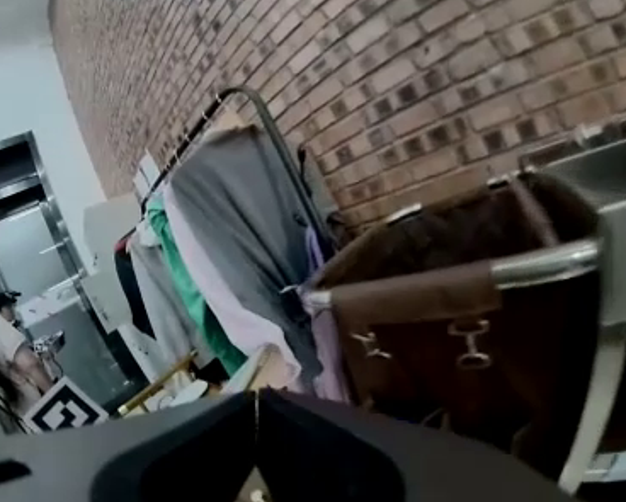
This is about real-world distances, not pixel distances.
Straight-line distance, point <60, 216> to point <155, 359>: 1.9 m.
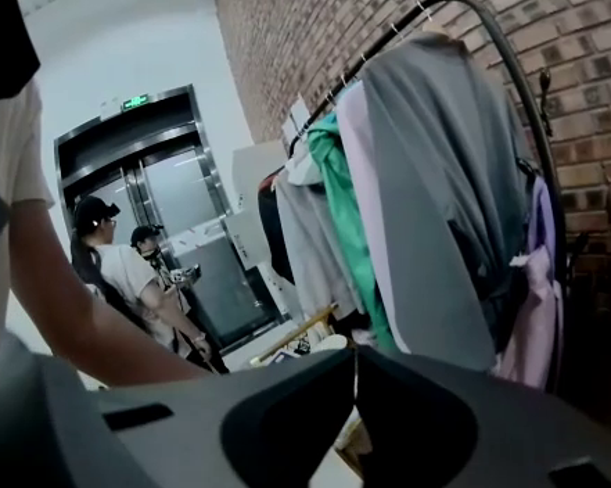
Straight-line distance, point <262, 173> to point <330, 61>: 1.0 m.
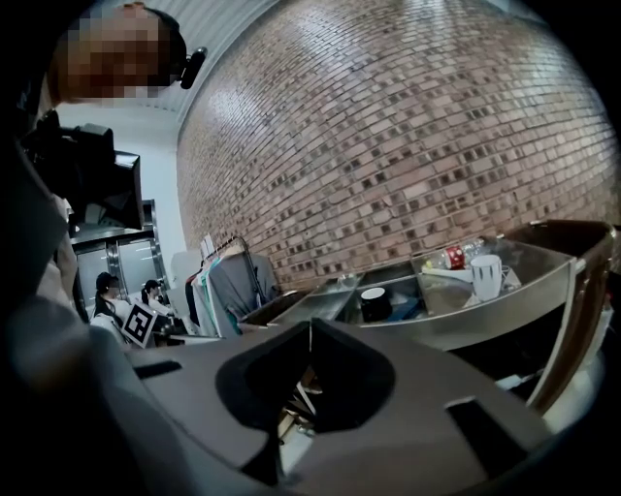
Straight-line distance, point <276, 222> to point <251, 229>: 0.3 m.
